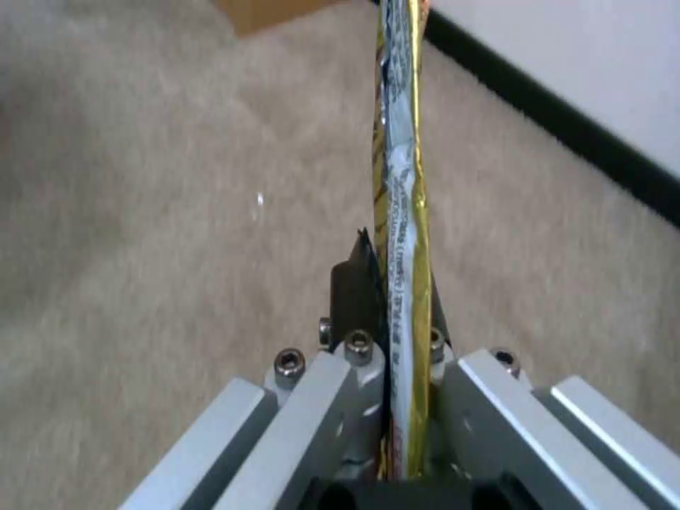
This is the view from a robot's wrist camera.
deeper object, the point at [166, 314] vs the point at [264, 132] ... the point at [264, 132]
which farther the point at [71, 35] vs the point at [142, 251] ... the point at [71, 35]
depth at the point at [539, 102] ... 59.1 cm
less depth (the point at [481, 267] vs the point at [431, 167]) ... the point at [481, 267]
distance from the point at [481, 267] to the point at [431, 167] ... 13.6 cm
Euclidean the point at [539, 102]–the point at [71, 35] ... 74.1 cm
